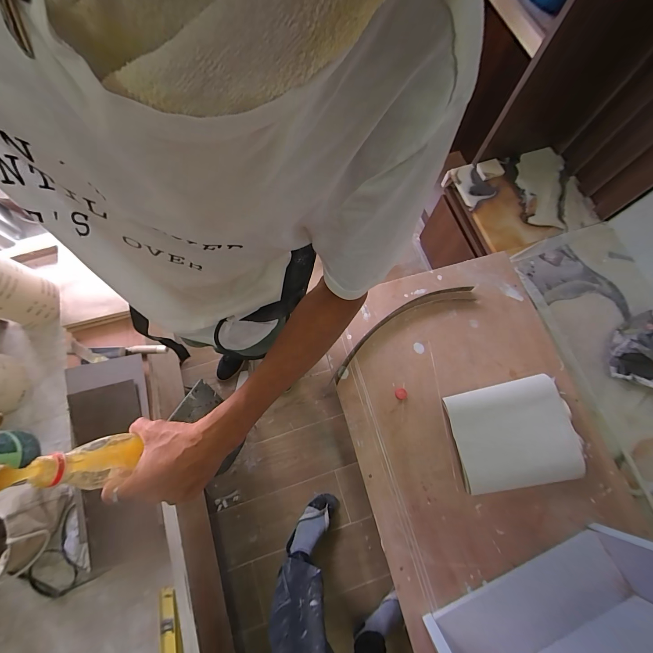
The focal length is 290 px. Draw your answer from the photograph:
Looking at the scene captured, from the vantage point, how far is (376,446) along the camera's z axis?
2.446 ft

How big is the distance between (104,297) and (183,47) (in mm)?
1064

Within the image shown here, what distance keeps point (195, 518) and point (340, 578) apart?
2.209ft

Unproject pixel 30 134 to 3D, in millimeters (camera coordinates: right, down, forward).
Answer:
(-179, -116, 177)

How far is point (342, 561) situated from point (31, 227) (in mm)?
2260

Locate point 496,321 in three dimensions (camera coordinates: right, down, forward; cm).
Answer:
(50.8, -1.4, 87.2)

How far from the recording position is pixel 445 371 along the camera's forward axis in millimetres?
797

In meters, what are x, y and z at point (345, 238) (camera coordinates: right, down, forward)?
(0.017, -0.081, 0.270)

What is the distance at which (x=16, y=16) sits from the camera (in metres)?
0.118

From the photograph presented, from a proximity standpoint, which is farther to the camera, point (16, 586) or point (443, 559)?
point (16, 586)

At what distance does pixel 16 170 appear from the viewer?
211mm

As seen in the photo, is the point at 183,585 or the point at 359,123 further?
the point at 183,585

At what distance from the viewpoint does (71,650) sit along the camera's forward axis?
0.756m

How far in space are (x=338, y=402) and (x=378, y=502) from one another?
566mm

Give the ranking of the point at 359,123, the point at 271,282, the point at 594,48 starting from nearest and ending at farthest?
the point at 359,123, the point at 271,282, the point at 594,48

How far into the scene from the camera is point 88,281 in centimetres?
93.5

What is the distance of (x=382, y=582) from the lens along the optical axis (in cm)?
116.5

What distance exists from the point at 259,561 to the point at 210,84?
1484 millimetres

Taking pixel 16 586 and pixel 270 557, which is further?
pixel 270 557

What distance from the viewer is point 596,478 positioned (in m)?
0.793

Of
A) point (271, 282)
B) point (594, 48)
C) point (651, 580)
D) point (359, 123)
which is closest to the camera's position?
point (359, 123)

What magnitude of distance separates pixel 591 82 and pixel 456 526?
1.456m

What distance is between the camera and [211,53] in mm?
111
